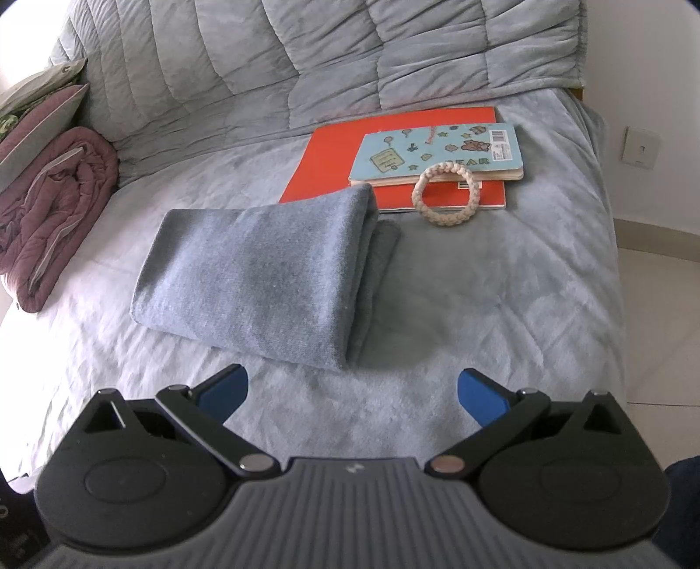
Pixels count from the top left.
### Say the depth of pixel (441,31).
10.8in

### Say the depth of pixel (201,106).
19.2in

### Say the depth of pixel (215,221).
11.3in

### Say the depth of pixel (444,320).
7.9in

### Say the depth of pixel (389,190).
11.2in

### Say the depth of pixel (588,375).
5.8in

